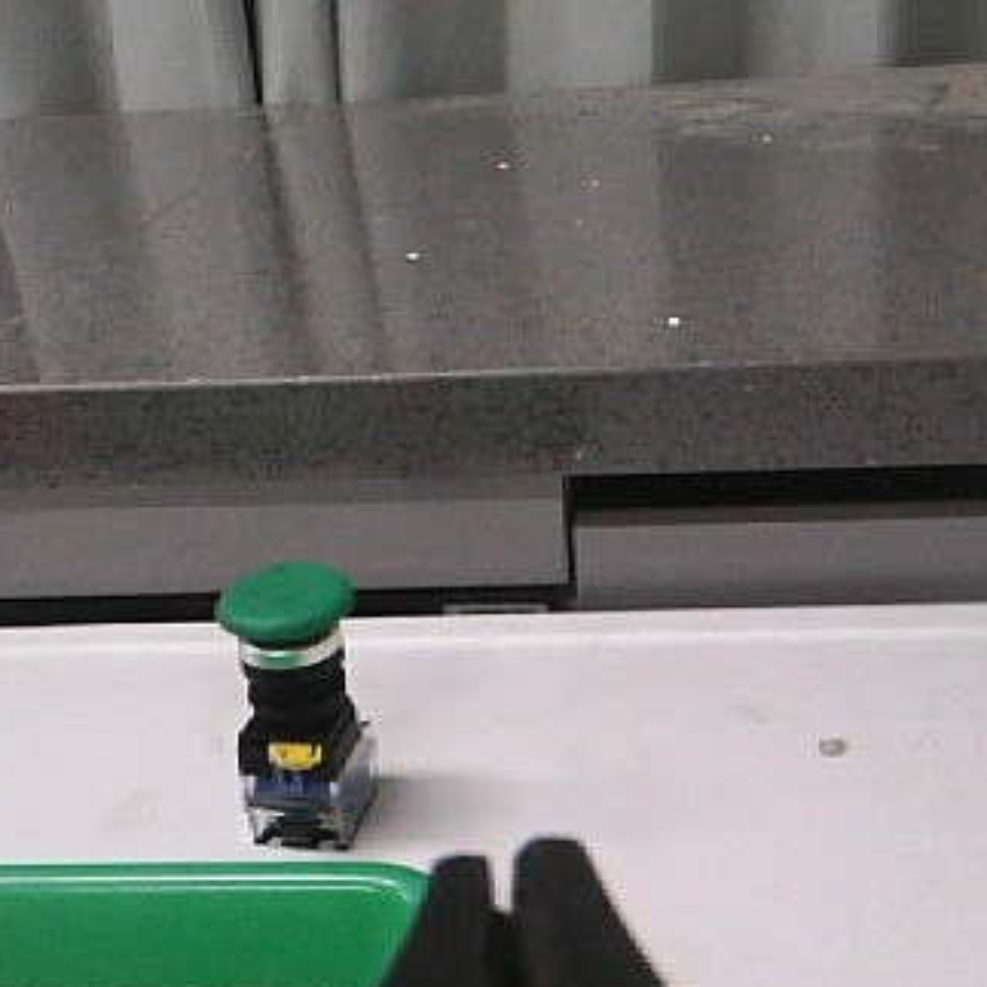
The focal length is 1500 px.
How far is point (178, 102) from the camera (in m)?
1.04
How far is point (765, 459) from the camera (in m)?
0.52
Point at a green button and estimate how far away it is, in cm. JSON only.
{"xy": [291, 603], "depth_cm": 41.7}
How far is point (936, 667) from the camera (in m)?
0.51
